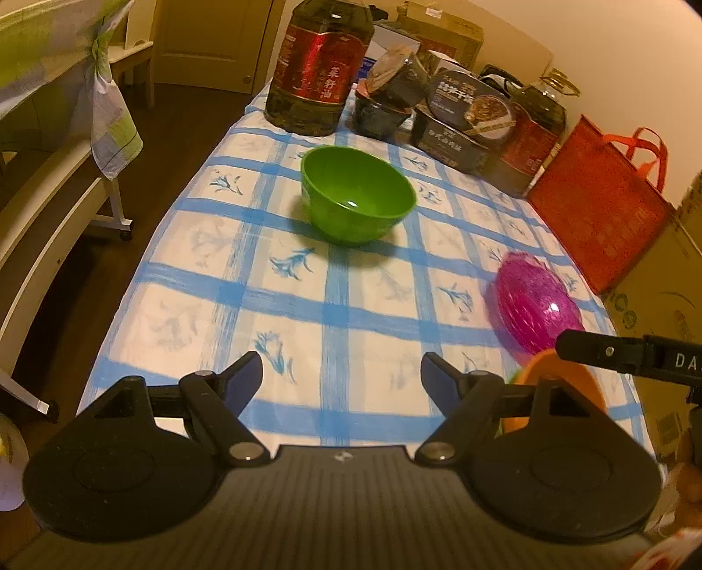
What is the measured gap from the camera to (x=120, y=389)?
0.077m

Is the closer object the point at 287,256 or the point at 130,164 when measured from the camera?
the point at 287,256

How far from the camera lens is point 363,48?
0.490m

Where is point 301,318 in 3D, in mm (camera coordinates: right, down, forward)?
(-42, 41, 329)

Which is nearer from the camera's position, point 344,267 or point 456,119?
point 344,267

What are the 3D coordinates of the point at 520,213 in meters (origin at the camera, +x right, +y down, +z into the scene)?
(0.418, -0.151, 0.679)

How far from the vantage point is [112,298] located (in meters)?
0.751

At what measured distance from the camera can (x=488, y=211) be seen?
623mm

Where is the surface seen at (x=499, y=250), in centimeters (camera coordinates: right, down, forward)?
(28.1, -5.0, 53.7)

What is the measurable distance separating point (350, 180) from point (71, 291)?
2.807ft

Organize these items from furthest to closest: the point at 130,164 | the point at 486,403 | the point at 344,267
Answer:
the point at 130,164
the point at 344,267
the point at 486,403

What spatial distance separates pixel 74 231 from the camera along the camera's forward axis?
0.577 metres

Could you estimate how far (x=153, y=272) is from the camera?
0.301m

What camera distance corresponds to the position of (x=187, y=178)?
3.676 feet

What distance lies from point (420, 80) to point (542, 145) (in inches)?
13.21

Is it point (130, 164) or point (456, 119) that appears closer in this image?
point (456, 119)

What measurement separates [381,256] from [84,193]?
2.378ft

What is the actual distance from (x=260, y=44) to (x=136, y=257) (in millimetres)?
1454

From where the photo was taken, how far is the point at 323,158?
1.370 feet

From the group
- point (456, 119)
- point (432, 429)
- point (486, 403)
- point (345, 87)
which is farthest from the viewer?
point (456, 119)

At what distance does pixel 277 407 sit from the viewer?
10.33 inches

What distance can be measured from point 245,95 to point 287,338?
1918 mm

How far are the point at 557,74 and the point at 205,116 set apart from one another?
156.2cm
